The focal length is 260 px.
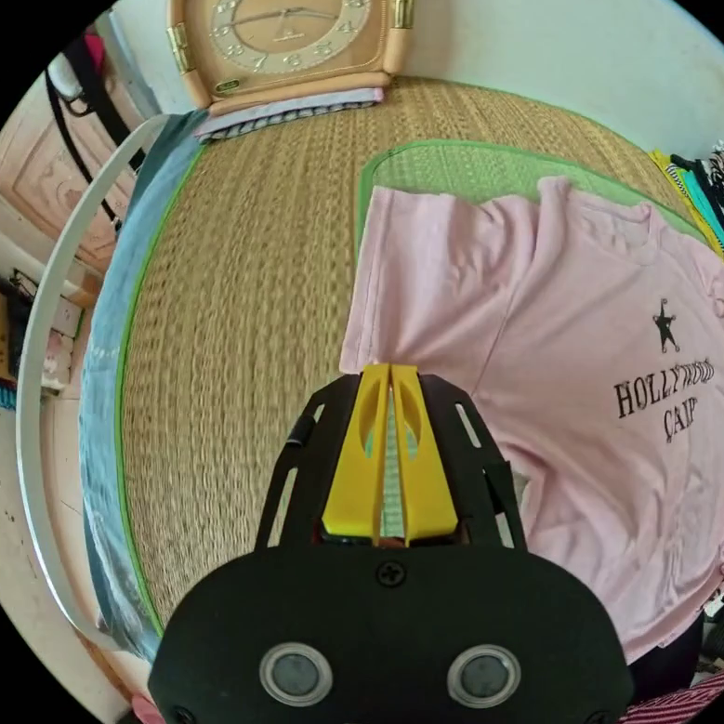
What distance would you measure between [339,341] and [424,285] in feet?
0.280

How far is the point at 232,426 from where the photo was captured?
19.5 centimetres

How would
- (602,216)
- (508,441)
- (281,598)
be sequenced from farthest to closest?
(602,216), (508,441), (281,598)

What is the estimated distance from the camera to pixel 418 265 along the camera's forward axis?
0.718 feet

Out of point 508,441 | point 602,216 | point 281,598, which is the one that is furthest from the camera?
point 602,216

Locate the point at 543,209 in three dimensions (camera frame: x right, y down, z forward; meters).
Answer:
(0.195, -0.175, 0.218)

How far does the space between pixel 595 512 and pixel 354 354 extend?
0.872 ft

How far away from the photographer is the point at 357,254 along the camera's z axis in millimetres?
219

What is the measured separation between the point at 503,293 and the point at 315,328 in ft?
0.545

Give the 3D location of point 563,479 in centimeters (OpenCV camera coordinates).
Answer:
(17.4, 10.1, 16.9)

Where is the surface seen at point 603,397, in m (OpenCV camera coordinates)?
(0.232, 0.031, 0.182)

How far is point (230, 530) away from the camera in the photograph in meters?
0.176

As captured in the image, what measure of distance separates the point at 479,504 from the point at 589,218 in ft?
1.182

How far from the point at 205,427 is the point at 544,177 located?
0.466m

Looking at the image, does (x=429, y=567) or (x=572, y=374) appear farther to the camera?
(x=572, y=374)

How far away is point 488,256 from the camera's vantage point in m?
0.211

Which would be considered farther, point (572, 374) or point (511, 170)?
point (511, 170)

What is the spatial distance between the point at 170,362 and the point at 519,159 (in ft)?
1.526

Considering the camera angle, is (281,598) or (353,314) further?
(353,314)

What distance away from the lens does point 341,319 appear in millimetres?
206

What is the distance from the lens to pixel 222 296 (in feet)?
0.733

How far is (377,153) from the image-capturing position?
0.255m

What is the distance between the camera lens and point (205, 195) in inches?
10.37
